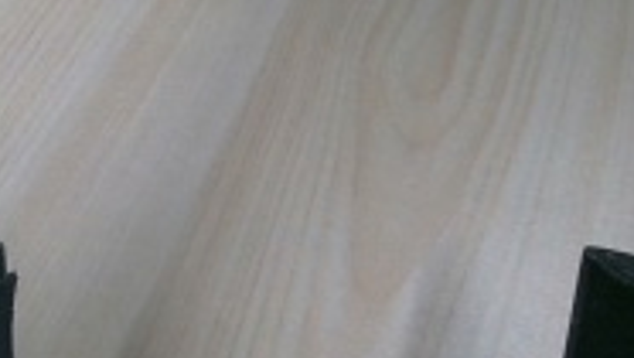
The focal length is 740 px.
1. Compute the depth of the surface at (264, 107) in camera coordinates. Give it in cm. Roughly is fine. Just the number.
16
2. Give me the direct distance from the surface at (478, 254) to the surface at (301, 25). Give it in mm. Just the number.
66
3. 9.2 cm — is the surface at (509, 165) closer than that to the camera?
no
